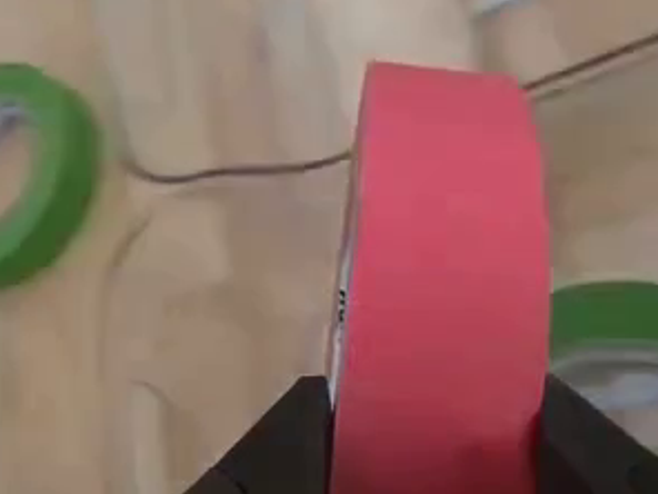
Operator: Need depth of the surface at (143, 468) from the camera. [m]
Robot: roughly 0.318 m
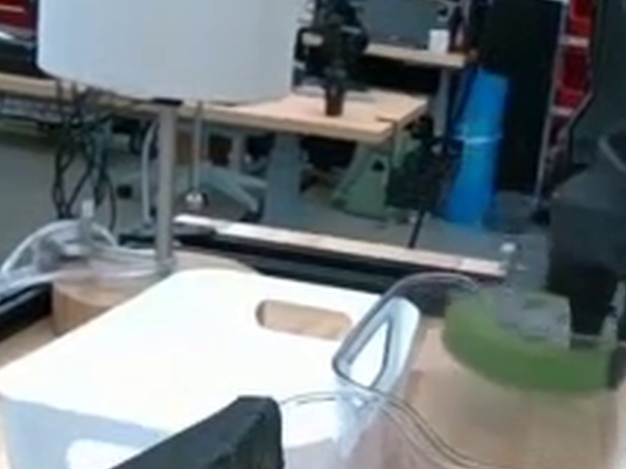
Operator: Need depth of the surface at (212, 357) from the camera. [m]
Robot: roughly 0.496 m
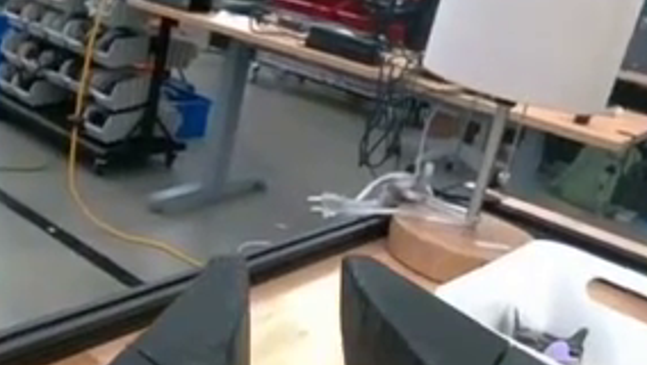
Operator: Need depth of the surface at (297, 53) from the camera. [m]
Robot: roughly 2.740 m
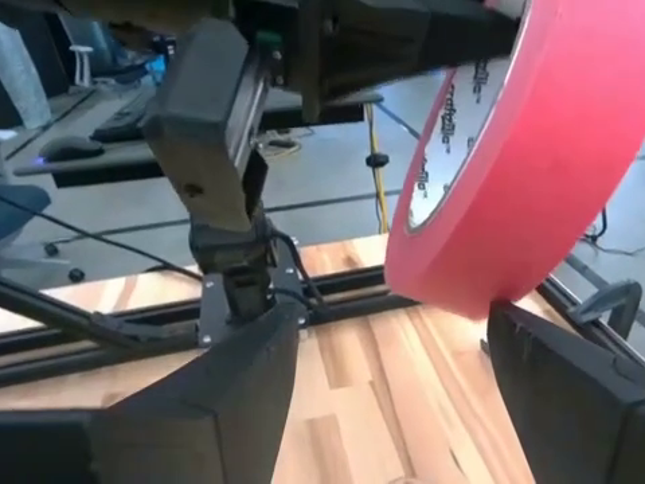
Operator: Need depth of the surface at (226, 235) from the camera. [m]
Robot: roughly 0.451 m
